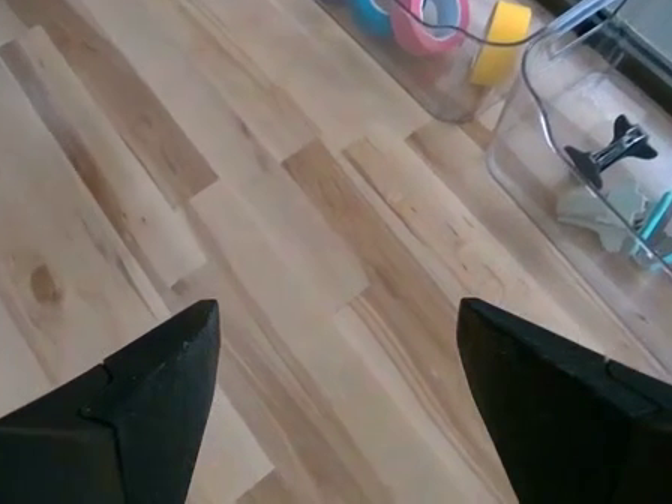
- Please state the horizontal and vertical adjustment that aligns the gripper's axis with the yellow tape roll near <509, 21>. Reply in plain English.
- The alignment correction needed for the yellow tape roll near <509, 21> in gripper coordinates is 14.0 centimetres right and 7.6 centimetres up.
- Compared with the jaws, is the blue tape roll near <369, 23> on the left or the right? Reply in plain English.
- To reach the blue tape roll near <369, 23>, the hand has to go right.
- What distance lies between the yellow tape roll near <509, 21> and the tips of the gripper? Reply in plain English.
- The yellow tape roll near <509, 21> is located 32.6 centimetres from the end effector's fingertips.
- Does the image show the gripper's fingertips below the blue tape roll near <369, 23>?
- Yes.
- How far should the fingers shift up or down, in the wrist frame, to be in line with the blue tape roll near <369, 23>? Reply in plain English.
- For the arm to point straight at the blue tape roll near <369, 23>, its up/down shift in the gripper's own frame is 7.8 centimetres up.
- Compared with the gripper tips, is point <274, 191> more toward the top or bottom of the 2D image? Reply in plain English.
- Point <274, 191> is closer to the top edge than the gripper tips.
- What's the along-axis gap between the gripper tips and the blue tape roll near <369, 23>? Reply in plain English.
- Along the gripper's pointing direction, the blue tape roll near <369, 23> lies ahead of the fingertips by 34.5 centimetres.
